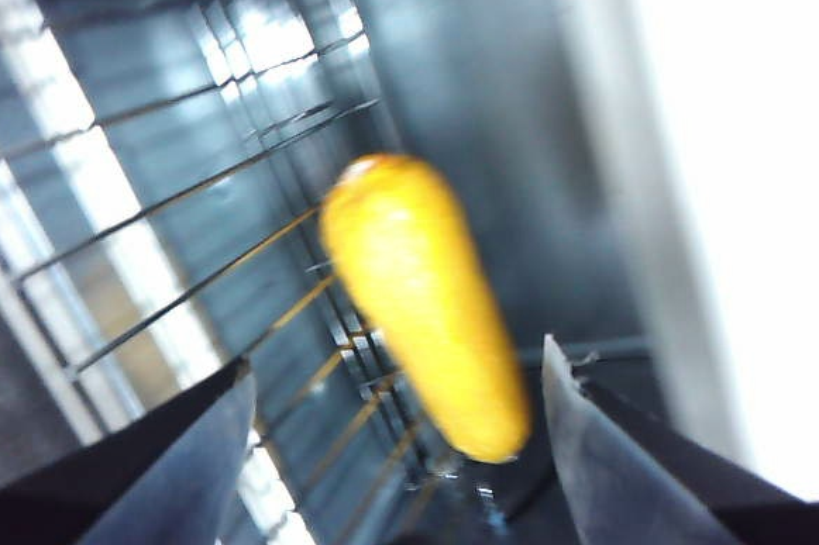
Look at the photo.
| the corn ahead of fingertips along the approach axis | 79 mm |
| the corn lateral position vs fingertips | right 6 mm |
